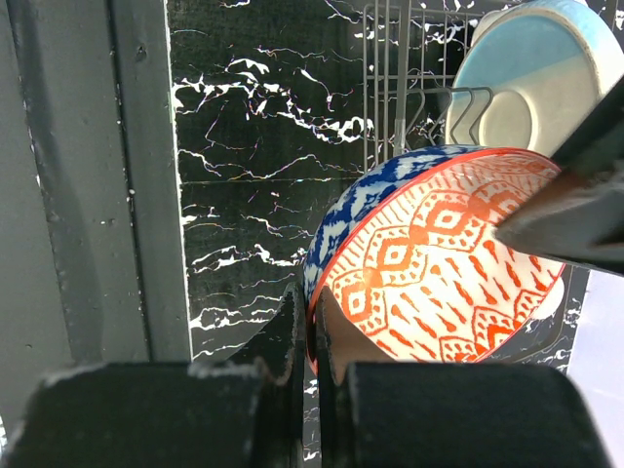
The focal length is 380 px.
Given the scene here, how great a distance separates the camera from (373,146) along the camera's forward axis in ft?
1.365

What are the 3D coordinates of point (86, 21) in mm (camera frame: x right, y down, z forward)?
(-168, -158, 276)

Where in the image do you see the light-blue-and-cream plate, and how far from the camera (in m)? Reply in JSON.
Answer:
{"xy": [531, 84], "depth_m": 0.310}

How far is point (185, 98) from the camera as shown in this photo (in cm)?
32.2

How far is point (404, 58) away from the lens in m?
0.403

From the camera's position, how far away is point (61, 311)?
0.319 metres

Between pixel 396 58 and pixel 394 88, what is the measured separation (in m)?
0.029

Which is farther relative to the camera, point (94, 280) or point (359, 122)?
point (359, 122)

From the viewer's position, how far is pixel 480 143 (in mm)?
381

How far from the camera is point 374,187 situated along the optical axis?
0.124m

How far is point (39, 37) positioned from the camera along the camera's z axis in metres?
0.266

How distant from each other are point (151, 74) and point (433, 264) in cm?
26.9

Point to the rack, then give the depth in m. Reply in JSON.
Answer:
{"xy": [390, 68], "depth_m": 0.399}

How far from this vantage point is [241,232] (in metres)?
0.375

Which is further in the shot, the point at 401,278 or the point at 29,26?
the point at 29,26

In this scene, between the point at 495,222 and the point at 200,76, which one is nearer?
the point at 495,222

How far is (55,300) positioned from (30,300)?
17 millimetres

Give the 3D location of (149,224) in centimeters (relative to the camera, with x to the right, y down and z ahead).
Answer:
(-14.7, -1.2, 33.6)

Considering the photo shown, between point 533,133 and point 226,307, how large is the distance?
0.323 m

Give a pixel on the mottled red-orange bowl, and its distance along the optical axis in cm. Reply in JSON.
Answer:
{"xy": [448, 263], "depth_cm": 18.2}
